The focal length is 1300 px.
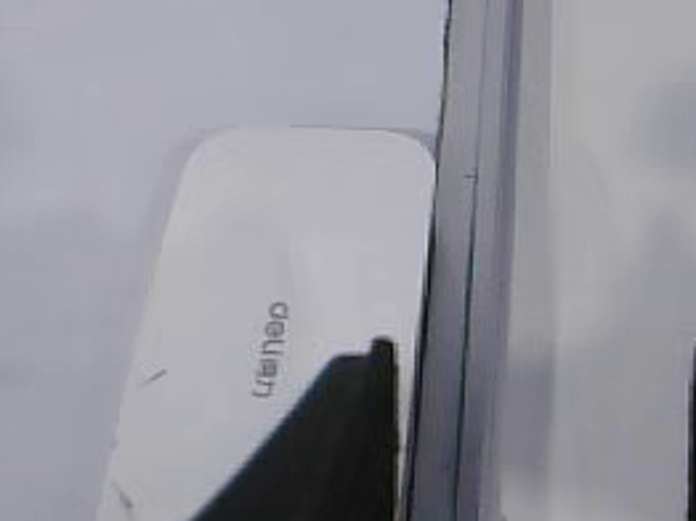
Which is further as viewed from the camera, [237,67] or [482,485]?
[237,67]

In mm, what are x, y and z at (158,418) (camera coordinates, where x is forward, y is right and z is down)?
(292, -40, 33)

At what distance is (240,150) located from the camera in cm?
33.5

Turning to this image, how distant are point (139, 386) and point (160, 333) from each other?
0.013 m

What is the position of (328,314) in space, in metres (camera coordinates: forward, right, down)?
(0.300, -0.004, 0.012)

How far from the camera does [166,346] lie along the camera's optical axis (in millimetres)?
300

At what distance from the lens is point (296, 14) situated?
389mm

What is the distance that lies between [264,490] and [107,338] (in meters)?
0.254

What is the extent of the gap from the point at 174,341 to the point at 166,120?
94 millimetres

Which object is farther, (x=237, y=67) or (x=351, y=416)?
(x=237, y=67)

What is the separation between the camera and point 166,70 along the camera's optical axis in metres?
0.384

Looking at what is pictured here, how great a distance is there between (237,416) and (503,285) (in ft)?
0.293

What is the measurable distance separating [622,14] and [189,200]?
0.149 meters

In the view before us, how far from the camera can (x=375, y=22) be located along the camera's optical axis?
1.260 feet

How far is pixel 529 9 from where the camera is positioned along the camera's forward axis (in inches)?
15.51

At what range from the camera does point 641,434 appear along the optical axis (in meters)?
0.323

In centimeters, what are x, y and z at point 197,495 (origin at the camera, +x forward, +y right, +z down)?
(28.3, -3.0, 4.8)

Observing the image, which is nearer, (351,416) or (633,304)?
(351,416)

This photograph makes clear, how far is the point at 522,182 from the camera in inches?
14.34

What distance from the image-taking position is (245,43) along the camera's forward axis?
1.264ft

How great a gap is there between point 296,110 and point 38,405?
10.3 cm

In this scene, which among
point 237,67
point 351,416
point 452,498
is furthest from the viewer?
point 237,67

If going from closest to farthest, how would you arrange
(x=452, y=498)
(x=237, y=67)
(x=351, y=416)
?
(x=351, y=416)
(x=452, y=498)
(x=237, y=67)
